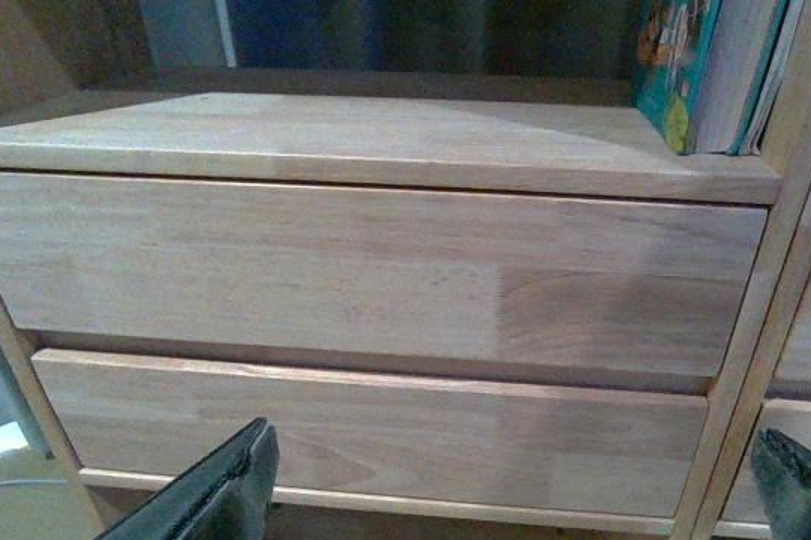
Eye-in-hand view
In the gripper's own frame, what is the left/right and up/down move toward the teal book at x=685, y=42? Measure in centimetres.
right by 14.1; up by 3.2

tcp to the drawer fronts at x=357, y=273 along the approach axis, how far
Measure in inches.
11.9

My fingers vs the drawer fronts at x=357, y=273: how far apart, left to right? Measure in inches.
left by 3.2

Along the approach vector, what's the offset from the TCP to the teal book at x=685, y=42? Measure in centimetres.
35.2

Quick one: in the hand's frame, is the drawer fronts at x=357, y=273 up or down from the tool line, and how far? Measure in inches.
down by 4.4

